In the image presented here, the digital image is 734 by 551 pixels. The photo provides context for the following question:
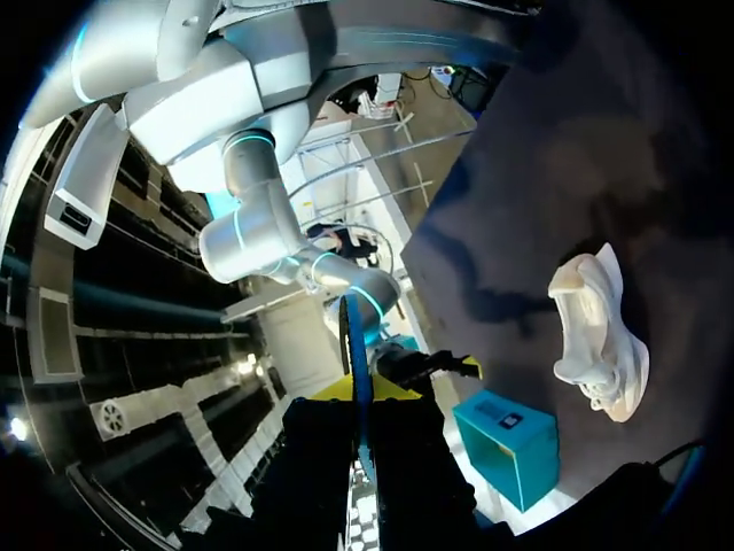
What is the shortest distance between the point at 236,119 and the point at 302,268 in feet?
1.580

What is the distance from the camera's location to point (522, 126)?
0.268 metres

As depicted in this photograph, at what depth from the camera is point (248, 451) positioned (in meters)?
4.267

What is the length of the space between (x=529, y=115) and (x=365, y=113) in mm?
2238

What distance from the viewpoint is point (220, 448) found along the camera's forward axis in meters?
3.510

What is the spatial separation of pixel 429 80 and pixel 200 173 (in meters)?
1.682

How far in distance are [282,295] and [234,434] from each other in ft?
12.436

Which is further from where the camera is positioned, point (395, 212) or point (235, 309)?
point (235, 309)

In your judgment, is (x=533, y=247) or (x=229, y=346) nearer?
(x=533, y=247)

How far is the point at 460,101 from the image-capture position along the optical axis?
0.784 meters

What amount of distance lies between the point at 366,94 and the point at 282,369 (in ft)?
22.099

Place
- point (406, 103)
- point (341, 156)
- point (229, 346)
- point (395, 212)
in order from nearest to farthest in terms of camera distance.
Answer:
point (406, 103) → point (395, 212) → point (341, 156) → point (229, 346)

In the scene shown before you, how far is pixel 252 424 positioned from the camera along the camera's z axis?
5.074 meters

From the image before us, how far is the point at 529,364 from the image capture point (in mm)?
457

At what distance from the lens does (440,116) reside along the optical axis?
4.566ft

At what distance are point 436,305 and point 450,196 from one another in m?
0.473

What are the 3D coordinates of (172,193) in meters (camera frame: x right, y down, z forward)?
(-4.390, -1.998, 3.963)

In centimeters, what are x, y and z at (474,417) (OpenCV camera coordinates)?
(32.4, 40.5, 58.7)

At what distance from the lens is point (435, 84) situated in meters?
1.234

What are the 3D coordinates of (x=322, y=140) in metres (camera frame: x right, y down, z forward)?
(-0.576, -1.911, 2.874)

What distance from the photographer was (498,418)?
51.4 cm

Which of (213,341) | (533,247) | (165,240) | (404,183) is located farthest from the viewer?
(213,341)

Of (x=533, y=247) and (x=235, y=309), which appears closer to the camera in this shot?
(x=533, y=247)
